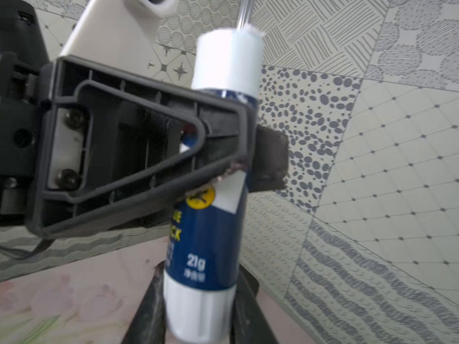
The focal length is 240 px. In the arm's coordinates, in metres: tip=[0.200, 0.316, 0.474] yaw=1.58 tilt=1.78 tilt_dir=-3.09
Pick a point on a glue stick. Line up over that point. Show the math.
Glue stick: at (207, 236)
Going straight down, the gripper lands at: (195, 285)
Gap right in the image ≈ -0.003 m
Gap up in the image ≈ -0.017 m (measured in the arm's xy plane; from this camera angle, the point appears above the landing spot)
Image right, in the arm's axes = (cos(yaw), sin(yaw)) = (cos(1.58), sin(1.58)) = (-0.009, 1.000)
Image up, in the arm's axes = (-sin(yaw), cos(yaw)) = (-1.000, -0.009)
Move = gap right × image right + gap up × image up = -0.003 × (-0.009, 1.000) + (-0.017) × (-1.000, -0.009) = (0.017, -0.003) m
Target = tip + move = (0.200, 0.316) + (0.017, -0.003) = (0.217, 0.313) m
Length of the move = √(0.017² + (-0.003)²) = 0.017 m
Already lined up (within 0.02 m)? 0.017 < 0.02, so yes
